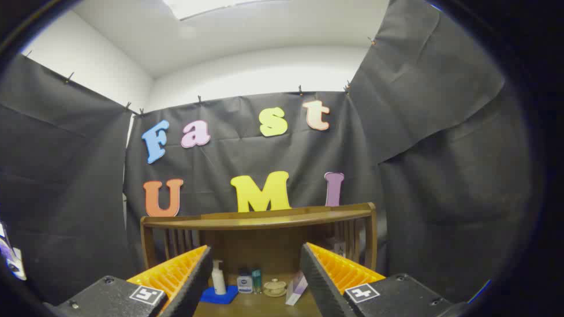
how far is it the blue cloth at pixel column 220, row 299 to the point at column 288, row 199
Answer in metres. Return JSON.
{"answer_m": 0.686}
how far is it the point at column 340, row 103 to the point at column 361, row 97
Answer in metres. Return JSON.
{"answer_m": 0.163}
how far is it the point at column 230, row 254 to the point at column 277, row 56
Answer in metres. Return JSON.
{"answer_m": 1.933}
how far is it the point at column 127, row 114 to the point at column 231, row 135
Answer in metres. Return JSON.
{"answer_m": 0.910}
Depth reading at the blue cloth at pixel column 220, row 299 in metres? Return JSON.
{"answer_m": 0.449}
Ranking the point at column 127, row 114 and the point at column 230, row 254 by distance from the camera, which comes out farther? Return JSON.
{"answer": "point at column 127, row 114"}
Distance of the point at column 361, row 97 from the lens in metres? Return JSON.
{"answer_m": 1.125}
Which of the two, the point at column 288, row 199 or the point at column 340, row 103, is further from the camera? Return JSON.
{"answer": "point at column 340, row 103"}
